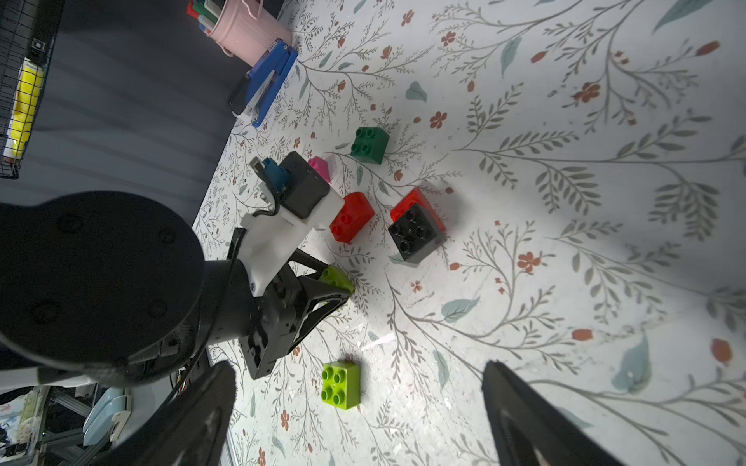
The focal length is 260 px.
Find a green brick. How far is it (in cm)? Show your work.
Position in the image: (340, 376)
Endpoints: (323, 385), (359, 385)
Apparent size = 359 - 323 = 36 px
Real size ≈ 3.5 cm
Distance = focal length * real size / apparent size = 260 * 3.5 / 36 = 25.3 cm
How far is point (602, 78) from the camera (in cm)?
17.4
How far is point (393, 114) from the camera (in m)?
0.290
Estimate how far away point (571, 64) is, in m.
0.188
